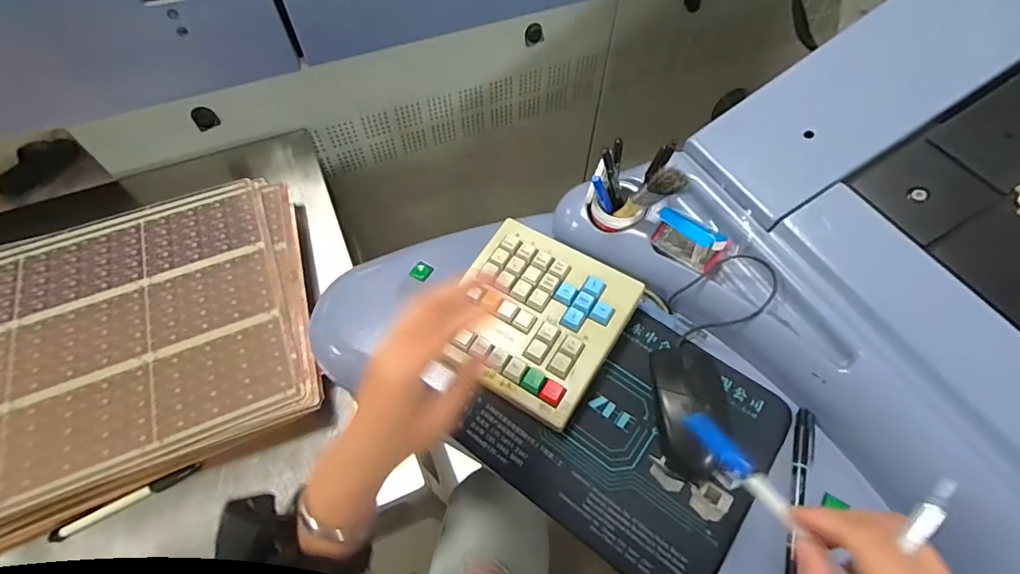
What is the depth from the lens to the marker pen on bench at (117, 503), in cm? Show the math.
Edges: (47, 540), (201, 464)
Real span across the line of sight ≈ 17.7 cm
Span in the image = sqrt((201 - 47)^2 + (540 - 464)^2) = 172 px
Focal length ≈ 480 px
Distance = focal length * real span / span in the image = 480 * 17.7 / 172 = 49.4 cm
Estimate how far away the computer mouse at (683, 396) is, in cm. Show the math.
Edges: (683, 341), (700, 482)
Real span across the line of sight ≈ 12.3 cm
Span in the image = sqrt((700 - 683)^2 + (482 - 341)^2) = 142 px
Distance = focal length * real span / span in the image = 480 * 12.3 / 142 = 41.6 cm
